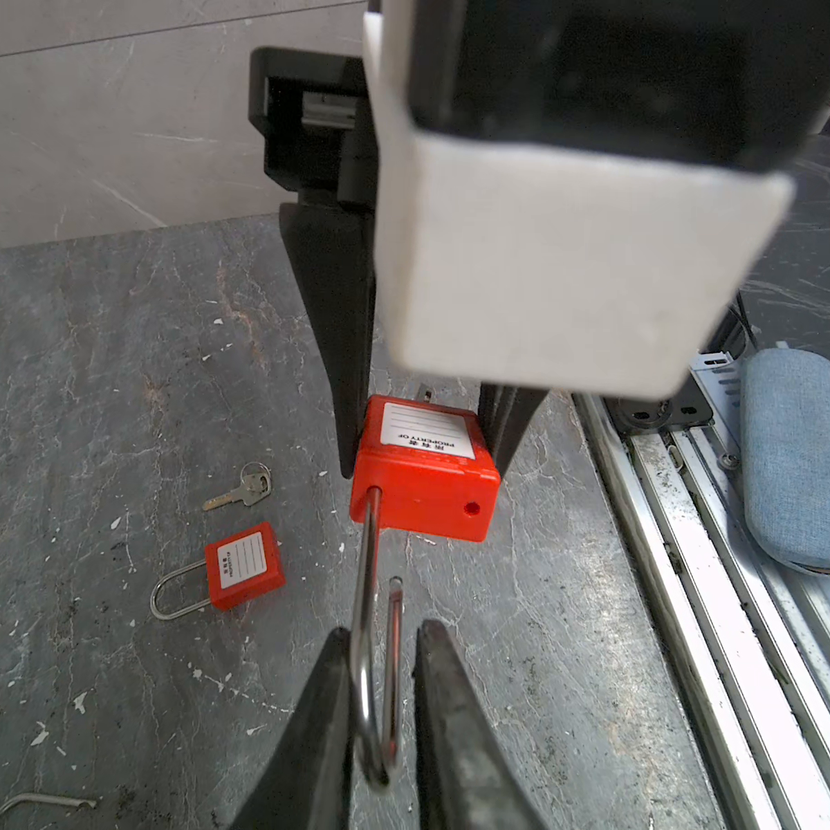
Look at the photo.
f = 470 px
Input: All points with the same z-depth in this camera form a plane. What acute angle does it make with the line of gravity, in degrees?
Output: 54 deg
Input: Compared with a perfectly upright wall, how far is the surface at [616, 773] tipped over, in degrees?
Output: 90 deg
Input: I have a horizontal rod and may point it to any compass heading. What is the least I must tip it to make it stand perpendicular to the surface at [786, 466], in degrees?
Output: 77 deg
